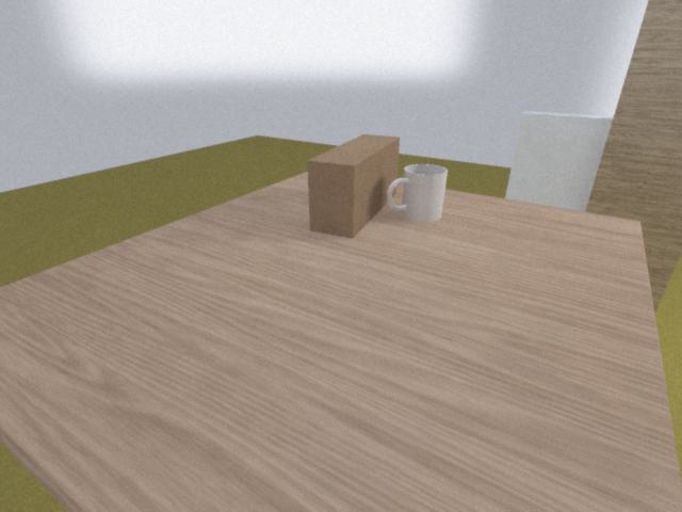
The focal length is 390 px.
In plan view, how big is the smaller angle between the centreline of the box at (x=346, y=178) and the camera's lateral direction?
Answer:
67°
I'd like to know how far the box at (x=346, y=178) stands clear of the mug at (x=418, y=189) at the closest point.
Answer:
0.024 meters
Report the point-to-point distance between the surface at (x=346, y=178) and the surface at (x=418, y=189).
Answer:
0.148 meters
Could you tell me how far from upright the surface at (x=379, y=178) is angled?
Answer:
0°
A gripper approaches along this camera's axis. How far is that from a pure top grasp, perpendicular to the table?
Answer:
63°
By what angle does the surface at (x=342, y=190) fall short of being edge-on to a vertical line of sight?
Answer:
0°
